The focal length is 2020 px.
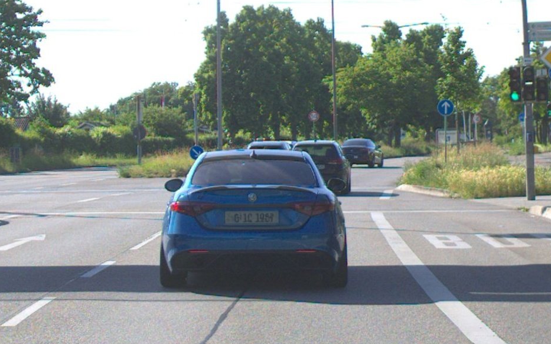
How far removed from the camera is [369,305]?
60.1ft

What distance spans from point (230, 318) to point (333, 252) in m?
2.34

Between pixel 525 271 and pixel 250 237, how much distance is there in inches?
174

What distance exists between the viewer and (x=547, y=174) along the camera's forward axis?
4669cm

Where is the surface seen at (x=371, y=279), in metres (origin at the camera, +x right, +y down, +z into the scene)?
(1.01, 1.12, 21.29)

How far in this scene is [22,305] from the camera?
1846 cm

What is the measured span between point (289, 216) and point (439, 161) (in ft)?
129

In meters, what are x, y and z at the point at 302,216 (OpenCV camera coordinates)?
(0.25, 0.42, 19.22)

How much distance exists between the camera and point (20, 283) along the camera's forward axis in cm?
2115

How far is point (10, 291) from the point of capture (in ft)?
66.4

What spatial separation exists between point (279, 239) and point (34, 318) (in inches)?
115

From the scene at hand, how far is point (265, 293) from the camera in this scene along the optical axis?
19.4 meters

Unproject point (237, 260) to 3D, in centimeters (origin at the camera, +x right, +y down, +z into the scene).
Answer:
(-36, 83, 1914)

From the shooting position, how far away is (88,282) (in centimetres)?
2110

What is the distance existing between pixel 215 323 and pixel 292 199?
2654 millimetres

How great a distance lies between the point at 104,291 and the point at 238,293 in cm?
143

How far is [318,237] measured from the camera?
62.7 ft

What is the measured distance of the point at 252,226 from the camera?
62.8 feet
